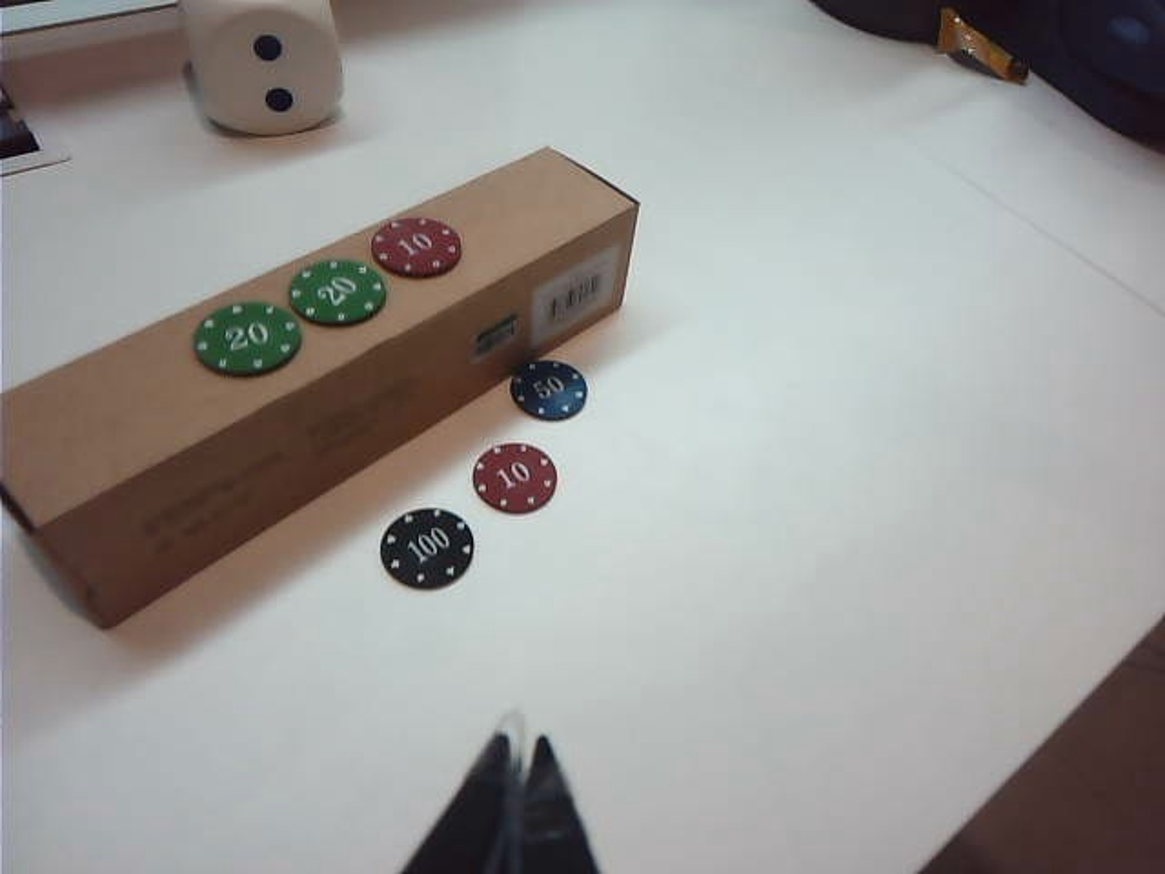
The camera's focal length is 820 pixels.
the rectangular box located at (148, 463) camera depth ... 28.1 centimetres
true width of the black chip located at (426, 547) ... 3.8 centimetres
the blue chip located at (548, 390) width estimate ... 3.8 centimetres
